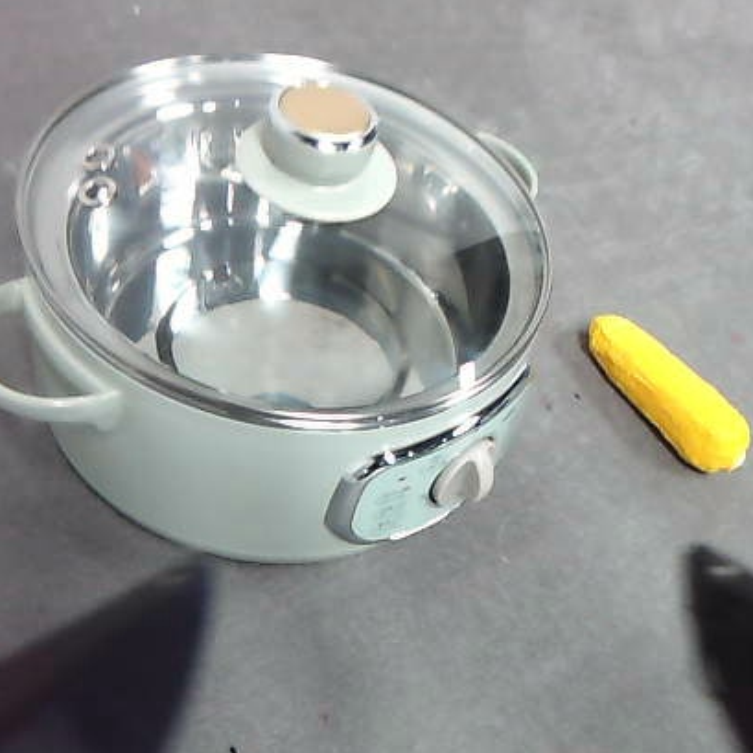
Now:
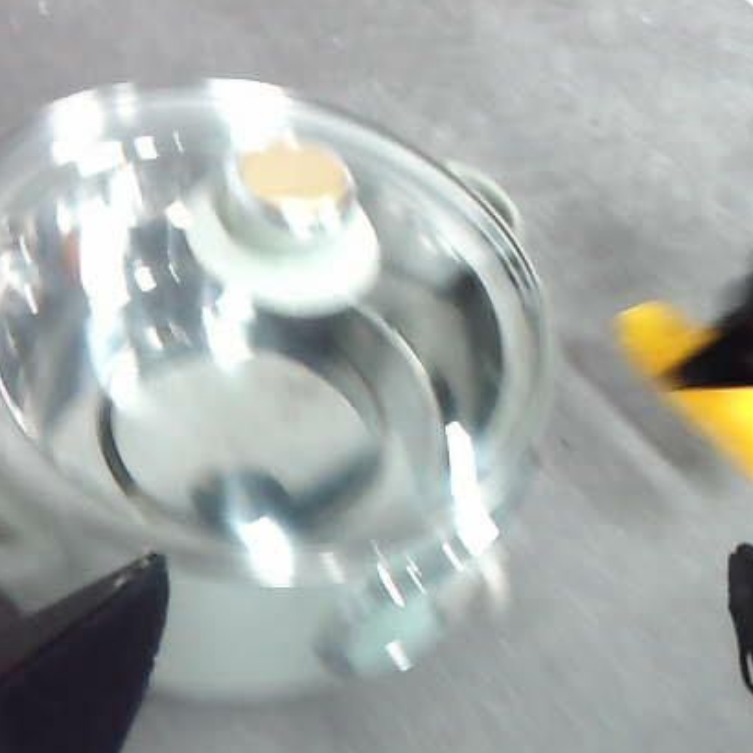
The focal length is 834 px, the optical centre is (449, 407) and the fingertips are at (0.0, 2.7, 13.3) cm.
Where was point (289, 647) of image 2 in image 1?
[306, 503]
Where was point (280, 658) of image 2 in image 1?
[298, 515]
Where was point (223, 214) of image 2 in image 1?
[265, 142]
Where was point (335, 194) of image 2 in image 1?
[361, 133]
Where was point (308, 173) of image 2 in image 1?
[337, 114]
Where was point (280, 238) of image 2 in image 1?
[309, 155]
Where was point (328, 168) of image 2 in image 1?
[356, 110]
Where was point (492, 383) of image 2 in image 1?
[497, 313]
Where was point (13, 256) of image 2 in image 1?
[97, 183]
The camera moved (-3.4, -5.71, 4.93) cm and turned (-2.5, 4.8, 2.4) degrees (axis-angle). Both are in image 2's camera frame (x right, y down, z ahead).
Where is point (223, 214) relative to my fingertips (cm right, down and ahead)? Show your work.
Same point in image 1: (265, 142)
Lens distortion: small
Without the rotation = (265, 142) rotated by (2.5, -4.8, -2.4) degrees = (175, 104)
Disparity in y = 104 - 214 = -110 px
Pixels from centre = 104 - 407 = -303 px
Depth = (focal length · move down - pixels from centre · move ahead) / disparity = (834 · (-5.71) - (-303) · 4.93) / (-110) = (-4762.14 - (-1493.79)) / (-110) = -3268.35 / (-110) = 29.7 cm
Right of the camera = (x - centre x) · depth / focal length = (223 - 449) · 29.7 / 834 = -8.0 cm
Down from the camera = (y - centre y) · depth / focal length = (214 - 407) · 29.7 / 834 = -6.9 cm
From the fingertips = (right, down, depth) - fingertips = (-8.0, -6.9, 29.7) - (0.0, 2.7, 13.3) = (-8.0, -9.6, 16.4) cm
Between the fingers? no
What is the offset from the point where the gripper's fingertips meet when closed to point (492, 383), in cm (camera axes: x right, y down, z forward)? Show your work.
Same point in image 1: (497, 313)
Lens distortion: small
Without the rotation = (497, 313) rotated by (2.5, -4.8, -2.4) degrees = (422, 276)
Disparity in y = 276 - 383 = -107 px
Pixels from centre = 276 - 407 = -131 px
Depth = (focal length · move down - pixels from centre · move ahead) / disparity = (834 · (-5.71) - (-131) · 4.93) / (-107) = (-4762.14 - (-645.83)) / (-107) = -4116.31 / (-107) = 38.5 cm
Right of the camera = (x - centre x) · depth / focal length = (492 - 449) · 38.5 / 834 = 2.0 cm
Down from the camera = (y - centre y) · depth / focal length = (383 - 407) · 38.5 / 834 = -1.1 cm
From the fingertips = (right, down, depth) - fingertips = (2.0, -1.1, 38.5) - (0.0, 2.7, 13.3) = (2.0, -3.8, 25.2) cm
Between the fingers? no
